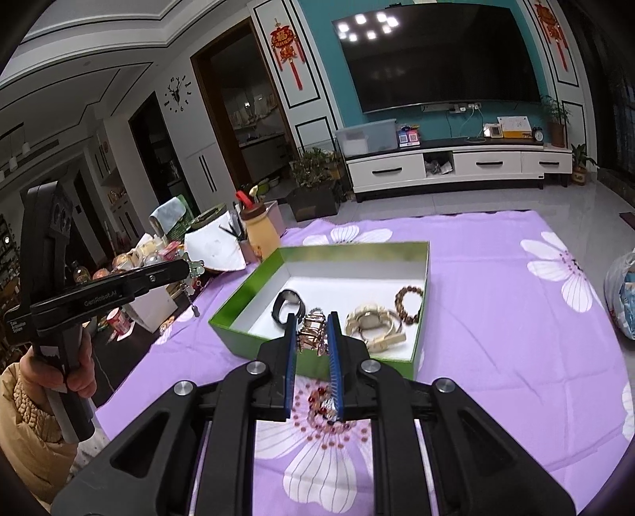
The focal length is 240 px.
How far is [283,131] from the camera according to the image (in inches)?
149.37

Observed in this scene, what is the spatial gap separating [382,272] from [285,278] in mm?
190

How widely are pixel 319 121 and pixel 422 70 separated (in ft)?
3.405

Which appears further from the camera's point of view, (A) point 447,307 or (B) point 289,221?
(B) point 289,221

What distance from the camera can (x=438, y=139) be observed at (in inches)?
67.24

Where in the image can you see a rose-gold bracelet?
[312, 332]

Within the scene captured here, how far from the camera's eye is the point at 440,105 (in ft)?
5.017

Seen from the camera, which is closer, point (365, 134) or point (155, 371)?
point (155, 371)

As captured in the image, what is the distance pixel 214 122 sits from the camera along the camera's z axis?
229.5 centimetres

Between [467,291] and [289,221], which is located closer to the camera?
[467,291]

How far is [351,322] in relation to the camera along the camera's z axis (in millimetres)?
309

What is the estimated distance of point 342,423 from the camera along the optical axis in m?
0.216

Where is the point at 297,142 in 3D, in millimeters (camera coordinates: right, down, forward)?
(-163, -1096, 2141)

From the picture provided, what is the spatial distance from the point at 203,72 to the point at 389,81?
2.057m

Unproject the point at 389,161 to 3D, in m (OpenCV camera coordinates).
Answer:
(0.567, -0.731, 1.689)

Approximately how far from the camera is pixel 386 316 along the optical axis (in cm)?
29.3

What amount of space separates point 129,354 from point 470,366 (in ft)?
2.111

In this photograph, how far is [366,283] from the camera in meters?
0.406
